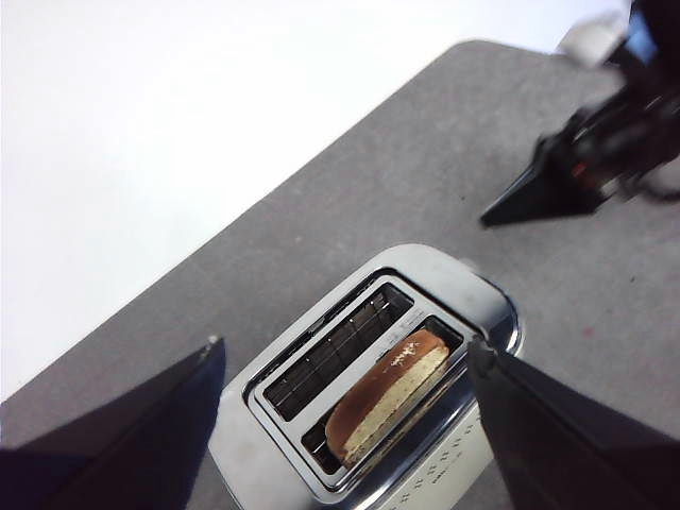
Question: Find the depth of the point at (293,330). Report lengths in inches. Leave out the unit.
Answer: 16.3

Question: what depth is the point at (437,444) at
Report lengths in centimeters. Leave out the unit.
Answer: 33.2

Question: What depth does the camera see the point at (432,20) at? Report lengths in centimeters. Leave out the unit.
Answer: 91.5

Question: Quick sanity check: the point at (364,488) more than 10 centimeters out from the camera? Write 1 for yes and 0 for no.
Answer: 1

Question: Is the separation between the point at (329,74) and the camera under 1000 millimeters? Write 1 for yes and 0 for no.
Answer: 1

